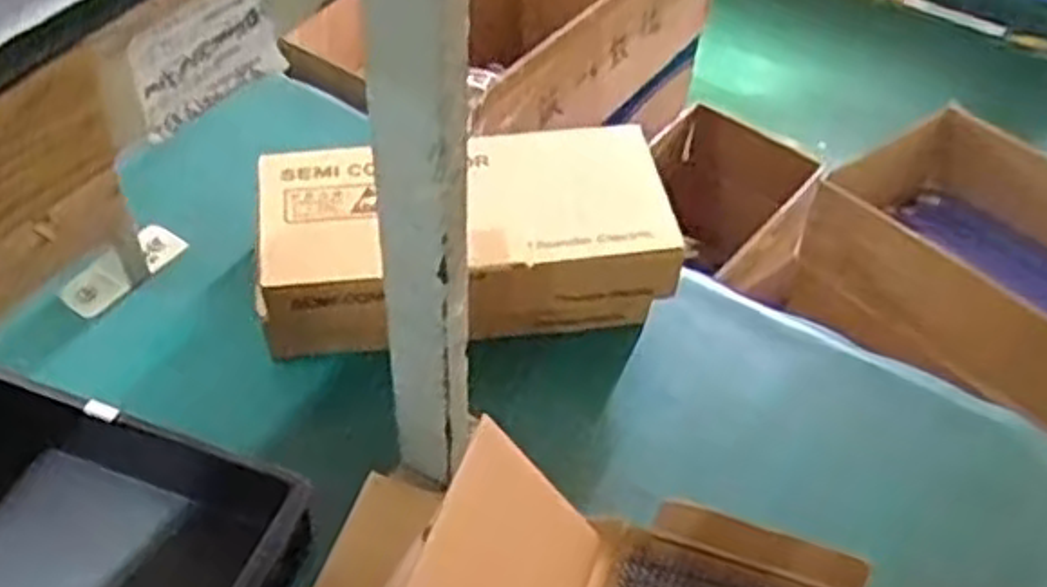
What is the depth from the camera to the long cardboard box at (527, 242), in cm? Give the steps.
Edge pixels: (256, 259), (675, 218)
Physical span across the line of sight ≈ 35.1 cm
Span in the image = √((675 − 256)² + (259 − 218)²) = 421 px
Focal length ≈ 1010 px
Distance = focal length × physical span / span in the image = 1010 × 35.1 / 421 = 84.2 cm
